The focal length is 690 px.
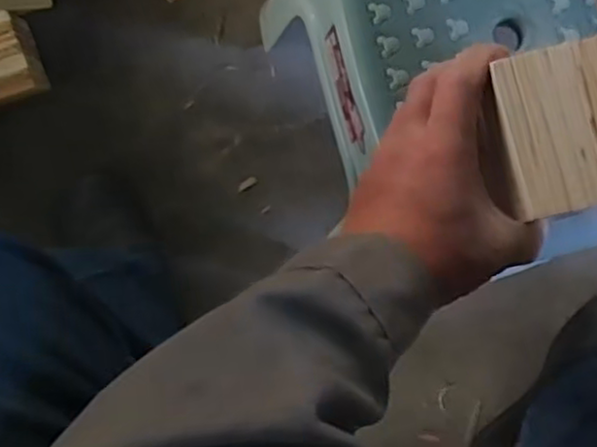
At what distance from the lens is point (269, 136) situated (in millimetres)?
788

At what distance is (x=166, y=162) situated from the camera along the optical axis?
75.7cm

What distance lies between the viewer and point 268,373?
0.937ft

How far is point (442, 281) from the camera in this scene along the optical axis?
370mm

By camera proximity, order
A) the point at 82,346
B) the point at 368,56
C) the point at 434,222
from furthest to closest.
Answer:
the point at 368,56 → the point at 434,222 → the point at 82,346

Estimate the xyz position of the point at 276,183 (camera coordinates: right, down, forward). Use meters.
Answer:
(-0.026, -0.045, 0.786)

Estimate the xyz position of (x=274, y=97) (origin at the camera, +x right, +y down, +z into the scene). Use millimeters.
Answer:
(-29, -145, 789)

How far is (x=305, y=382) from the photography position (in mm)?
285

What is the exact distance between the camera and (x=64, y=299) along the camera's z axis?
1.106 ft

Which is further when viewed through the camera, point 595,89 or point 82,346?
point 595,89

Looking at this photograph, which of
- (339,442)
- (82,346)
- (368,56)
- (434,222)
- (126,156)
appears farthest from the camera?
(126,156)

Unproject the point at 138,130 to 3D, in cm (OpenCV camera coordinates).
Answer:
(-17.8, -10.3, 75.1)

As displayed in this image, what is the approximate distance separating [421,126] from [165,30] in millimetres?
487

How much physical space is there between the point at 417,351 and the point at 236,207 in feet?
0.858

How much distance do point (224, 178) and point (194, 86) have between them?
112 mm

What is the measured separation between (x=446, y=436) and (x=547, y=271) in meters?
0.216

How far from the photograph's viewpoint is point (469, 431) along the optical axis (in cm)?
77.1

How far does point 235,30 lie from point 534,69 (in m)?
0.477

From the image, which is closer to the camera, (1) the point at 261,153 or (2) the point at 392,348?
(2) the point at 392,348

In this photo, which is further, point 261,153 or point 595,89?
point 261,153

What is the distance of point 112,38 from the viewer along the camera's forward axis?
2.534 feet

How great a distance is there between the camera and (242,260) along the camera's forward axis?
770mm

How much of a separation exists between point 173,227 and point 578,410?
1.433ft
